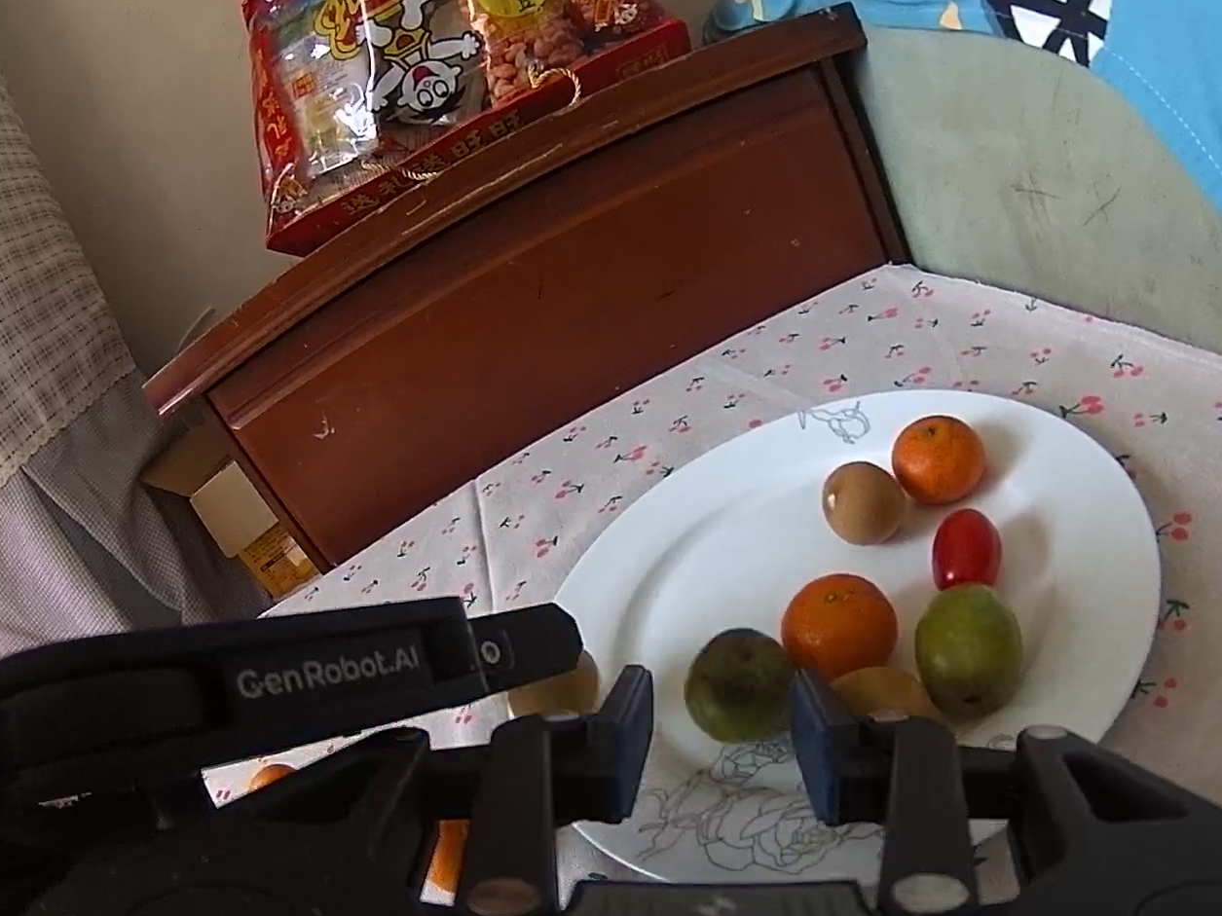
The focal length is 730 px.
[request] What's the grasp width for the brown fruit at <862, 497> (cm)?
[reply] 2.8 cm
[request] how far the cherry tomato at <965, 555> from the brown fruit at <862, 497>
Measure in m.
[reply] 0.041 m
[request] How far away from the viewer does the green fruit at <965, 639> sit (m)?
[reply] 0.163 m
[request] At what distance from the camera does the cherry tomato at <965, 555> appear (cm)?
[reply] 19.5 cm
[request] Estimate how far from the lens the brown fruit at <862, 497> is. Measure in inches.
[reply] 8.8 in
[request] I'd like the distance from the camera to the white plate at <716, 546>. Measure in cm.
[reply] 27.0 cm
